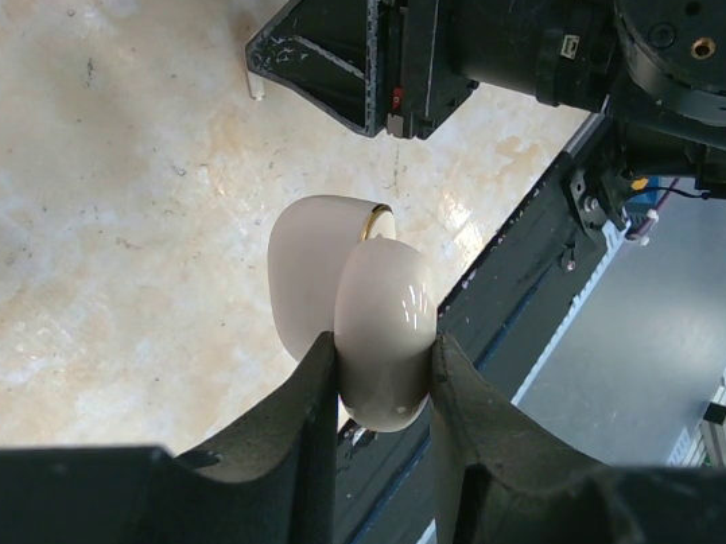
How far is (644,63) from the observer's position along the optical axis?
13.9 centimetres

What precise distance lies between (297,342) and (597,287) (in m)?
0.433

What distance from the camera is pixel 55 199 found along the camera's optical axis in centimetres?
23.3

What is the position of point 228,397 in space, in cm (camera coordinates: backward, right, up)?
(-29.7, -6.8, -6.4)

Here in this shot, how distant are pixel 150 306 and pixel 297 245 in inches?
5.72

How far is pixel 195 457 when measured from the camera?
7.4 centimetres

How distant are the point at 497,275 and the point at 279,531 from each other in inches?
15.19

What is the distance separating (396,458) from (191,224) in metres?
0.211

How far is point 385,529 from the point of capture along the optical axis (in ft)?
1.252

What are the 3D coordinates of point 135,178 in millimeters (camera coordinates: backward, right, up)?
(-250, -96, 40)

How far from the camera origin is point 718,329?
748 millimetres

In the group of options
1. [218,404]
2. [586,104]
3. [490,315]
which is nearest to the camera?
[586,104]

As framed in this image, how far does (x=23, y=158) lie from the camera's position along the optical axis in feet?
0.732

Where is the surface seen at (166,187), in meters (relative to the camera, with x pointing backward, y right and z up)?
(-0.260, -0.086, 0.037)

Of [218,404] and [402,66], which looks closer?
[402,66]

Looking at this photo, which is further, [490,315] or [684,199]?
[684,199]

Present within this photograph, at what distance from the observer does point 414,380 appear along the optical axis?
131mm

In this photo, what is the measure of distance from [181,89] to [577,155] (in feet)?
1.079

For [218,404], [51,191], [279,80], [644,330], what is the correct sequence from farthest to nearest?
[644,330] → [218,404] → [279,80] → [51,191]

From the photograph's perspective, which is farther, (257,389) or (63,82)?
(257,389)

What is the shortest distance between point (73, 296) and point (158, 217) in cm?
4.8

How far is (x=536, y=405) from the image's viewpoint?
484mm

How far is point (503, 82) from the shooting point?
7.87 inches
